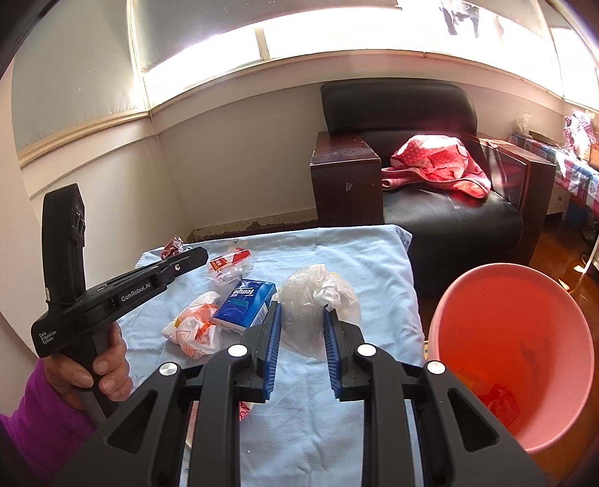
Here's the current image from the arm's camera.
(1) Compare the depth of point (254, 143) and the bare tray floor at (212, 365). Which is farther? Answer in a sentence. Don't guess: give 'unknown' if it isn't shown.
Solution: unknown
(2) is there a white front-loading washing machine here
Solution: no
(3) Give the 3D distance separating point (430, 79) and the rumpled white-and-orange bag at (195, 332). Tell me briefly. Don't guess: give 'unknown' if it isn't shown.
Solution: About 55.6 inches apart.
